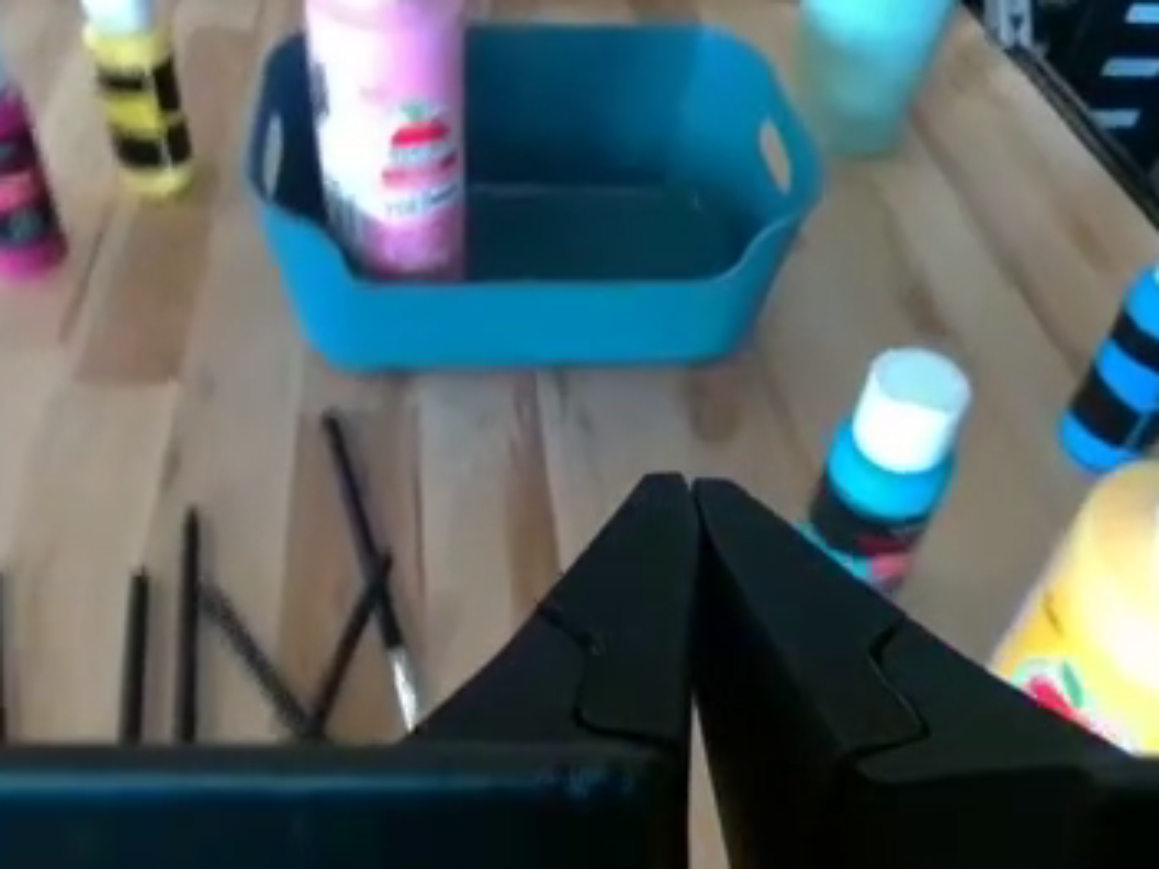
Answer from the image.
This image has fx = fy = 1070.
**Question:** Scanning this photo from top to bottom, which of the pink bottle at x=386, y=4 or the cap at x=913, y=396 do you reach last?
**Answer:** the cap

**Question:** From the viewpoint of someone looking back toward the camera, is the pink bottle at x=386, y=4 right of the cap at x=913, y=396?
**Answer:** yes

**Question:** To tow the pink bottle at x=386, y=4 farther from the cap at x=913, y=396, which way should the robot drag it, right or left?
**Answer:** left

